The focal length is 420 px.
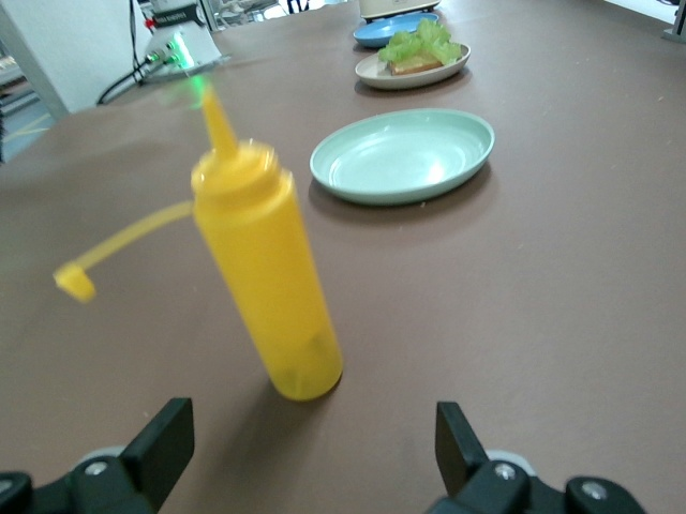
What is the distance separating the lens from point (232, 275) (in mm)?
194

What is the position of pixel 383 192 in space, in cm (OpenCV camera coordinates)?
(3.4, -6.1, 38.0)

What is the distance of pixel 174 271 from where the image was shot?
0.390 metres

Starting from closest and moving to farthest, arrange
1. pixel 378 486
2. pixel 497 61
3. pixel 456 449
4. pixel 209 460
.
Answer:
pixel 456 449
pixel 378 486
pixel 209 460
pixel 497 61

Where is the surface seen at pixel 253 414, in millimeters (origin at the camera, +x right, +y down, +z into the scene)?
(-56, 96, 253)

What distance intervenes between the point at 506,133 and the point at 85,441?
1.612 feet

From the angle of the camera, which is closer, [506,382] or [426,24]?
[506,382]

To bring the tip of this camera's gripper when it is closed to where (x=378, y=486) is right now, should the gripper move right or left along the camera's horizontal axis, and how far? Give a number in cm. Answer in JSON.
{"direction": "right", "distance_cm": 2.7}

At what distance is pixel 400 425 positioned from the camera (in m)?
0.230

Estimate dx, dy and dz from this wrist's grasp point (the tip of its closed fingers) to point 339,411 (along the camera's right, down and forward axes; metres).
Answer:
(0.007, 0.031, 0.080)

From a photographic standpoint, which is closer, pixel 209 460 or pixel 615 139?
pixel 209 460

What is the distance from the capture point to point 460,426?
0.127 metres

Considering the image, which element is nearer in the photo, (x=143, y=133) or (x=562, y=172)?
(x=562, y=172)

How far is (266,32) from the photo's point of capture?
141.8 cm

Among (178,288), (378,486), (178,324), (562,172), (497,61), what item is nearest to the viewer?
(378,486)

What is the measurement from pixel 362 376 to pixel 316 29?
1.279 m

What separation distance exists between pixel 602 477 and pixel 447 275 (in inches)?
6.23

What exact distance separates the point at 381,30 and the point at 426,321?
2.954ft

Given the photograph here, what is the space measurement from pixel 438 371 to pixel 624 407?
96 mm

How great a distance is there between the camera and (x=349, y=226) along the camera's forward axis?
0.390 metres

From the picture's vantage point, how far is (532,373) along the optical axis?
23.8cm

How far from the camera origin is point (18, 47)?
95.1 cm

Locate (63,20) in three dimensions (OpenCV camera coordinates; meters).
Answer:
(-0.741, -0.626, 1.081)

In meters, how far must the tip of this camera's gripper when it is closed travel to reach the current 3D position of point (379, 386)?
0.095

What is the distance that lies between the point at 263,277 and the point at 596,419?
0.183 meters

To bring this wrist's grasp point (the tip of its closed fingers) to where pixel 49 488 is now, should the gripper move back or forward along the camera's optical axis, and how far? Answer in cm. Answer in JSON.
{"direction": "back", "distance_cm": 5.9}

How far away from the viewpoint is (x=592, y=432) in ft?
0.677
